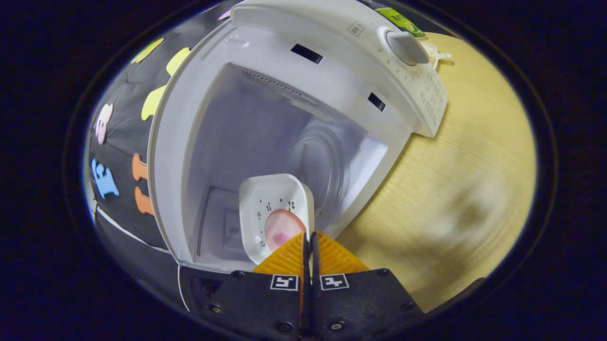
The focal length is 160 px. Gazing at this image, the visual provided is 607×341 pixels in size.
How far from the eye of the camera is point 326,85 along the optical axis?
8.9cm

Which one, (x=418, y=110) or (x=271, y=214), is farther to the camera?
(x=271, y=214)

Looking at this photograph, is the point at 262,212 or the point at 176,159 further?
the point at 262,212

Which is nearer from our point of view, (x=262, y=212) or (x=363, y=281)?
(x=363, y=281)

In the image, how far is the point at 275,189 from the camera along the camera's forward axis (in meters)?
0.18

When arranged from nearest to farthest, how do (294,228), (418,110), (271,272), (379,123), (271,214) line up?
(271,272) < (418,110) < (379,123) < (294,228) < (271,214)

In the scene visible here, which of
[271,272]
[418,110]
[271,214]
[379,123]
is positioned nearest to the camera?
[271,272]

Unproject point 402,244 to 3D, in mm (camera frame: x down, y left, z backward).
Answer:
(98, -119, -137)

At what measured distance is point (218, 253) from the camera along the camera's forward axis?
0.19 meters

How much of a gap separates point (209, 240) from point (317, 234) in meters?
0.21

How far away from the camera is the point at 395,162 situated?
0.18 meters

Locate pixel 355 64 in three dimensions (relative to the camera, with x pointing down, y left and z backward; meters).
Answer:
(-0.085, -0.035, -0.072)

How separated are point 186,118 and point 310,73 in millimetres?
89

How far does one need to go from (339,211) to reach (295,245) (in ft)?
0.31

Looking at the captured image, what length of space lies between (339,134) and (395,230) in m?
0.18

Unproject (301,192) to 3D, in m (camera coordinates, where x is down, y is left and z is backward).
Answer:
(0.021, 0.003, -0.148)

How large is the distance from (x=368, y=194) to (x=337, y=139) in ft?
0.34

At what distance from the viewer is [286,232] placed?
16.1 cm

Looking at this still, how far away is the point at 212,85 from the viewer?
68 millimetres

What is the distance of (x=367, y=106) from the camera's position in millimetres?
109

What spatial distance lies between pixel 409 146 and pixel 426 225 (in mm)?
120

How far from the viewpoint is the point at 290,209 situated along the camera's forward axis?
16.0cm

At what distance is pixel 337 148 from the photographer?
0.22 m
